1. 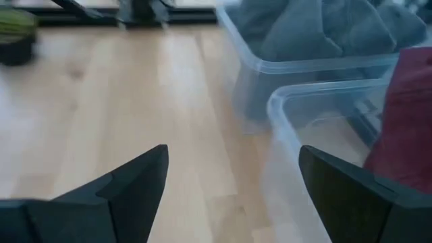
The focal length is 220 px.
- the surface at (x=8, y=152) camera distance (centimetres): 30.7
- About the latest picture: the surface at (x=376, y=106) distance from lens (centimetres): 27.9
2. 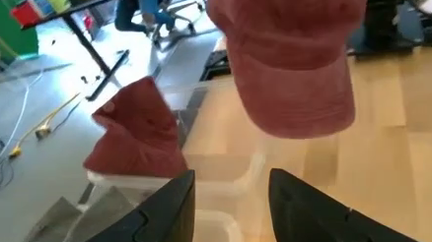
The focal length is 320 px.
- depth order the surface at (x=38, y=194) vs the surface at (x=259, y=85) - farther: surface at (x=38, y=194)
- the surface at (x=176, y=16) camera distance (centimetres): 281.6
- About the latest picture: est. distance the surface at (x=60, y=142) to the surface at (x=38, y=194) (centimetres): 47.4
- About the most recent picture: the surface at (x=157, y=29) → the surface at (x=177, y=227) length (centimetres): 300.3
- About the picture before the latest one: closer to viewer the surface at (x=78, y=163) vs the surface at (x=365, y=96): surface at (x=365, y=96)
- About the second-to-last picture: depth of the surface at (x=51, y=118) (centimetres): 35.4
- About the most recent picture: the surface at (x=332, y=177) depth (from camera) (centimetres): 46.4
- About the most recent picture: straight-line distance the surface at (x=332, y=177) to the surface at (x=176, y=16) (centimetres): 260.9
